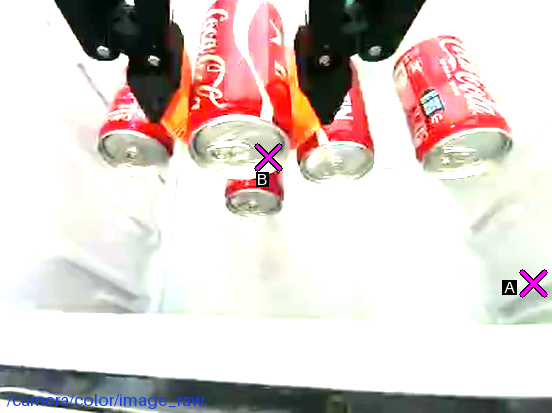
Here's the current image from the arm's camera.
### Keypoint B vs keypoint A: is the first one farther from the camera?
Nope.

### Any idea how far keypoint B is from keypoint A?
Looks like 26.6 cm.

